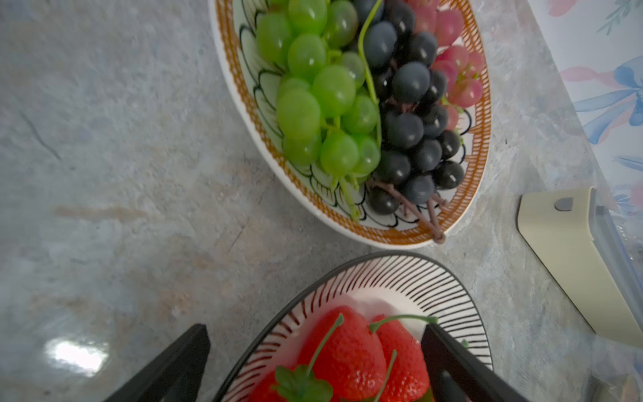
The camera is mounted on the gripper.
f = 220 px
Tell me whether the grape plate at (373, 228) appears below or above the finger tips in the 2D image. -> above
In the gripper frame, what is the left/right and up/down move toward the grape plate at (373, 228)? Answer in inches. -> 1.2 inches to the right, 0.9 inches up
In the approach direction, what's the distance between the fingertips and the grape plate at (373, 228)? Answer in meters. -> 0.041 meters
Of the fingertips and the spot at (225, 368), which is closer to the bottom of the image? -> the spot at (225, 368)
